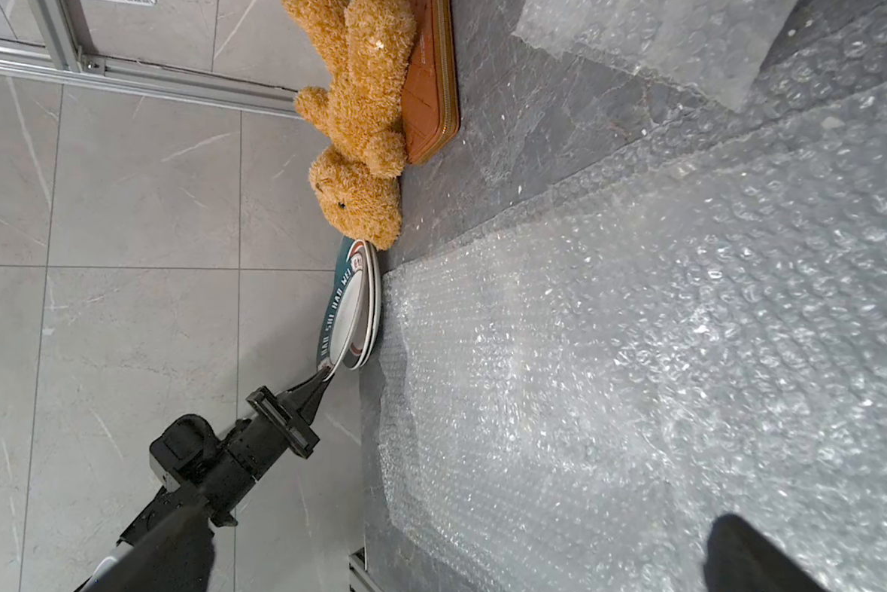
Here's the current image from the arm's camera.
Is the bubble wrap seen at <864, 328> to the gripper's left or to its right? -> Pretty sure it's right.
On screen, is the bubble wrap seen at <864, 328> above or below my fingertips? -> The bubble wrap seen at <864, 328> appears above the fingertips in the image.
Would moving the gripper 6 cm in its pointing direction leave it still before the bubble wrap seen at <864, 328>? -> Yep.
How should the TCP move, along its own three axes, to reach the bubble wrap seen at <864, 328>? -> Move 16.0 cm right, 3.2 cm down and 11.0 cm forward.
